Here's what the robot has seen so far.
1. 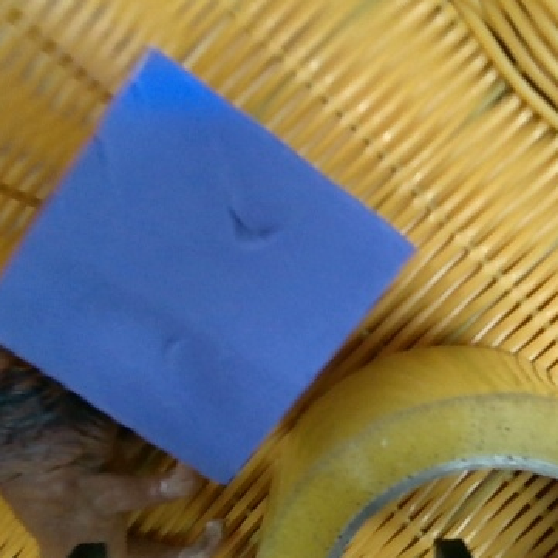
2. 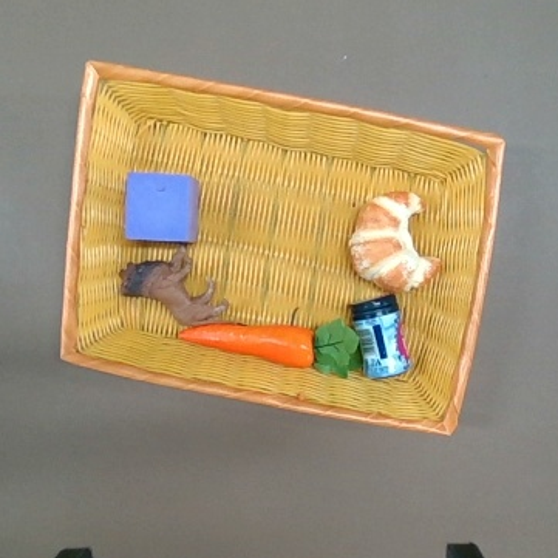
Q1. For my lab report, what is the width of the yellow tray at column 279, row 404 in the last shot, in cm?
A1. 39.9

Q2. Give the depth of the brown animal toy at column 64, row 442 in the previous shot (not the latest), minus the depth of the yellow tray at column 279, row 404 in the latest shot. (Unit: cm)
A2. -43.4

